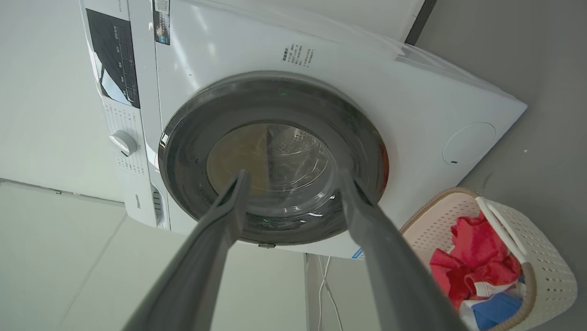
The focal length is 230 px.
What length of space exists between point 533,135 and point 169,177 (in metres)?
0.76

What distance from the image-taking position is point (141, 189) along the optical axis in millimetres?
576

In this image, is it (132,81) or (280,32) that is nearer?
(280,32)

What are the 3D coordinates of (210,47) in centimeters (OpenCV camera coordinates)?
(-13.3, -18.7, 35.6)

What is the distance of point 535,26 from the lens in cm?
46.9

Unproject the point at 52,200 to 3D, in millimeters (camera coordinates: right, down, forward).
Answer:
(-1402, 202, 1251)

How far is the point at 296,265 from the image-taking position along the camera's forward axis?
148.7cm

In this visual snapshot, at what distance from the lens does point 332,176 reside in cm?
54.7

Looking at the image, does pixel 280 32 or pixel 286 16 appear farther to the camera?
pixel 286 16

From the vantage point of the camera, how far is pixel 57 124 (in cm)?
105.4

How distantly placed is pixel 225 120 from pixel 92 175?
4.395 ft

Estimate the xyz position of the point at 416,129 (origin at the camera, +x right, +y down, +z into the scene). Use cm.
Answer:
(24.6, -7.3, 46.0)

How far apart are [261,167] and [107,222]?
122.5 centimetres

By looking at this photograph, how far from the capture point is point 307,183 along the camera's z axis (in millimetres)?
605

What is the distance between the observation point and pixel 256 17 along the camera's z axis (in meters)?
0.34

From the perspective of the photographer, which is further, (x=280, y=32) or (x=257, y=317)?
(x=257, y=317)

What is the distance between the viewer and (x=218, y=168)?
20.79 inches

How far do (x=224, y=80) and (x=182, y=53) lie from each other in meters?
0.08

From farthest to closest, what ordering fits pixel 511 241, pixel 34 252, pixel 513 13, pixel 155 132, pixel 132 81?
pixel 34 252
pixel 513 13
pixel 155 132
pixel 132 81
pixel 511 241

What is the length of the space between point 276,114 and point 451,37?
70.0cm

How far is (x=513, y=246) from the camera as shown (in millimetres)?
309

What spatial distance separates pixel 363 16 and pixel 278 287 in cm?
142.1

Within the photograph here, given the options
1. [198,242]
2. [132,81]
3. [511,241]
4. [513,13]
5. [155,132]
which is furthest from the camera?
[513,13]
